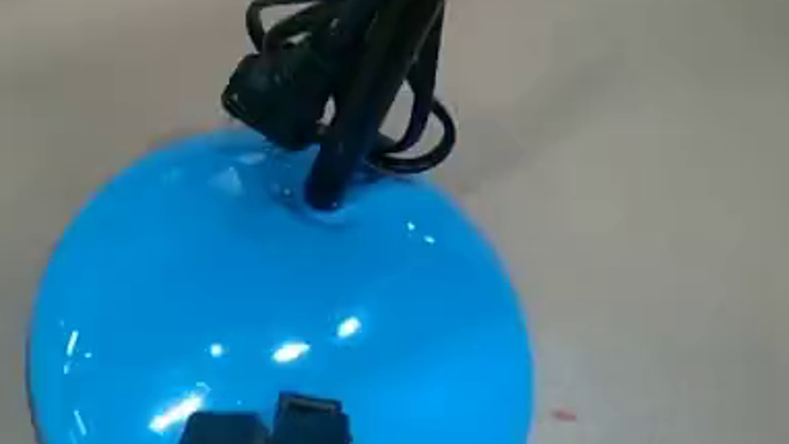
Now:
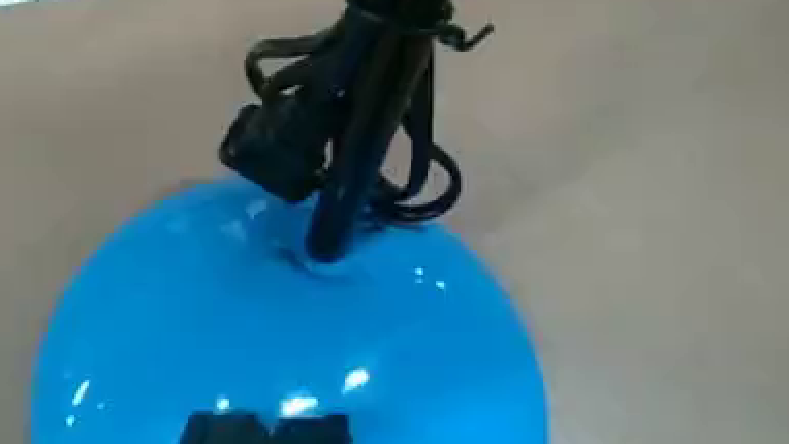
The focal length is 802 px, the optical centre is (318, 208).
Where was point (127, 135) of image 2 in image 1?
[125, 55]
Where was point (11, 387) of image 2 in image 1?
[16, 282]
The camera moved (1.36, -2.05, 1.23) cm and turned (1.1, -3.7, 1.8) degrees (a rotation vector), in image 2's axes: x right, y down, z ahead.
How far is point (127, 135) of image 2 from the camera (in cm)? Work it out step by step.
In image 1: (125, 55)
Lens distortion: small
With the camera's turn undone = (125, 55) rotated by (-1.1, 3.7, -1.8) degrees = (175, 78)
Parallax in y = 78 − 135 = -57 px
Pixels from centre = 78 − 208 = -130 px
Depth = (focal length × move down − pixels from centre × move ahead) / parallax = (802 × (-2.05) − (-130) × 1.23) / (-57) = (-1644.1 − (-159.9)) / (-57) = -1484.2 / (-57) = 26.0 cm
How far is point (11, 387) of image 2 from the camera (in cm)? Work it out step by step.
In image 1: (16, 282)
Lens distortion: small
With the camera's turn undone = (16, 282) rotated by (-1.1, 3.7, -1.8) degrees = (76, 304)
Parallax in y = 304 − 387 = -83 px
Pixels from centre = 304 − 208 = 96 px
Depth = (focal length × move down − pixels from centre × move ahead) / parallax = (802 × (-2.05) − 96 × 1.23) / (-83) = (-1644.1 − 118.08) / (-83) = -1762.18 / (-83) = 21.2 cm
